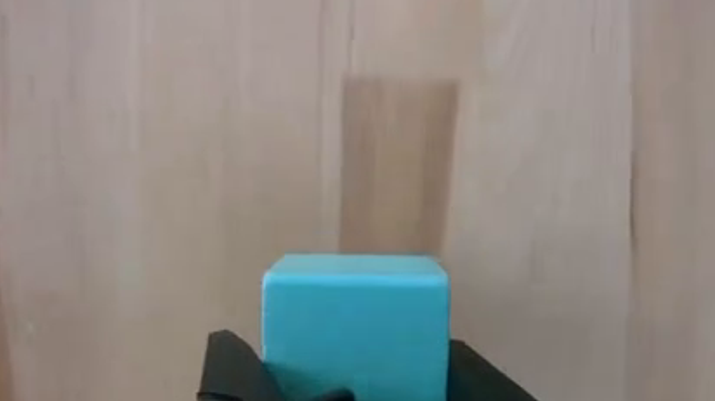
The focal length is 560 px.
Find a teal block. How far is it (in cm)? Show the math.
Pixel: (354, 306)
Endpoints: (262, 350), (446, 350)
Apparent size = 446 - 262 = 184 px
Physical size ~ 2.9 cm
Depth = focal length * physical size / apparent size = 560 * 2.9 / 184 = 8.8 cm
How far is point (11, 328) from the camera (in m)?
0.134
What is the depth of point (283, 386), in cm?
9.0
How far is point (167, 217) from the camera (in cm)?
14.0
